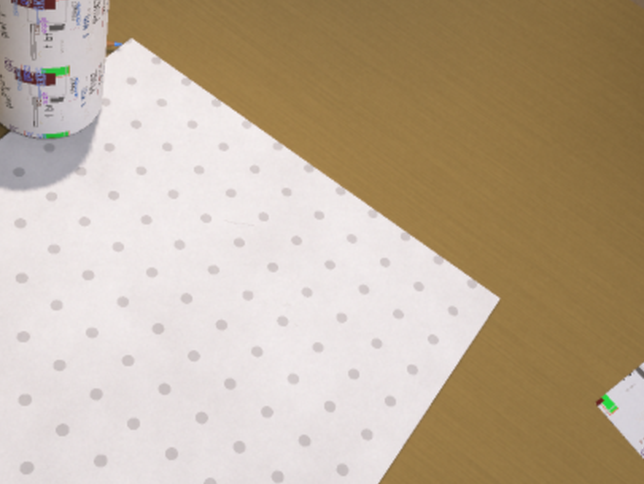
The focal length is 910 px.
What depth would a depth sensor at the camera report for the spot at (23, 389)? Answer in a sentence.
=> The depth at the spot at (23, 389) is 43.8 cm.
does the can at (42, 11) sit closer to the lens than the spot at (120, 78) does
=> Yep
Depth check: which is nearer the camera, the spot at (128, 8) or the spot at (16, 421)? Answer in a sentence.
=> Out of the spot at (128, 8) and the spot at (16, 421), closest to the camera is the spot at (16, 421).
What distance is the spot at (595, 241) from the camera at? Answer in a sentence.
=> From the lens, the spot at (595, 241) is about 57.9 cm away.
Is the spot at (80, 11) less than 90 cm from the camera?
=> Yep
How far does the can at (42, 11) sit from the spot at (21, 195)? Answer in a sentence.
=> Measured in 3D, the distance from the spot at (21, 195) to the can at (42, 11) is 11.0 cm.
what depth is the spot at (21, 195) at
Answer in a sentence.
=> The distance between the lens and the spot at (21, 195) is 49.4 cm.
